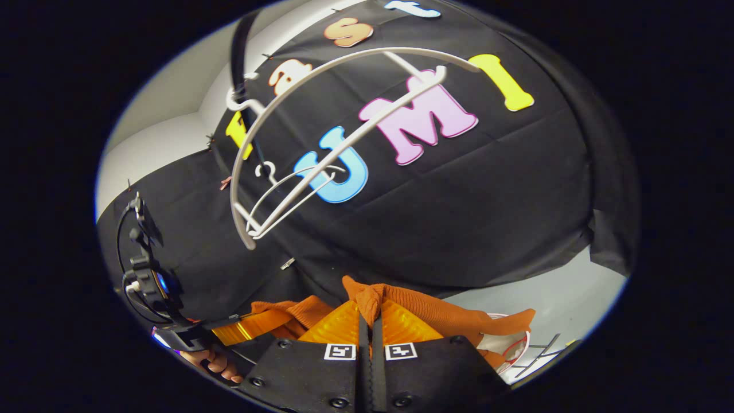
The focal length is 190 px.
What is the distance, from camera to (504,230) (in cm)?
62.8

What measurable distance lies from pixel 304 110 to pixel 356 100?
0.23 metres

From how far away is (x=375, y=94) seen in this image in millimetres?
520

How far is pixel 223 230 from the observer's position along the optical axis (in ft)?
3.01

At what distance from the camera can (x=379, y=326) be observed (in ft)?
0.30

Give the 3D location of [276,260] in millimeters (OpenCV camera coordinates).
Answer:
(-556, 344, 974)

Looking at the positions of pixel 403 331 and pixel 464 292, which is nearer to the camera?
pixel 403 331

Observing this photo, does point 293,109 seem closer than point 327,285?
Yes

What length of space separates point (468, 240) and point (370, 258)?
499 mm

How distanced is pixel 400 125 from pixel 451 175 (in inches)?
10.44

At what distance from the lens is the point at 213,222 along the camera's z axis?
0.90 meters

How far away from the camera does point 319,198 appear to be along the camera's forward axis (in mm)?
815

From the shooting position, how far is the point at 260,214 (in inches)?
36.29

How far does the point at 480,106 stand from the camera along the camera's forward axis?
435mm

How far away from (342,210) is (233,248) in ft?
2.73

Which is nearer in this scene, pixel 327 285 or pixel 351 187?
pixel 351 187

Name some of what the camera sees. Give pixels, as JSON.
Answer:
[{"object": "pale floor", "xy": [567, 310]}]

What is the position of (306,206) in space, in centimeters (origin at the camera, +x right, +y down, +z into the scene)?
(-30.5, -2.5, 86.8)
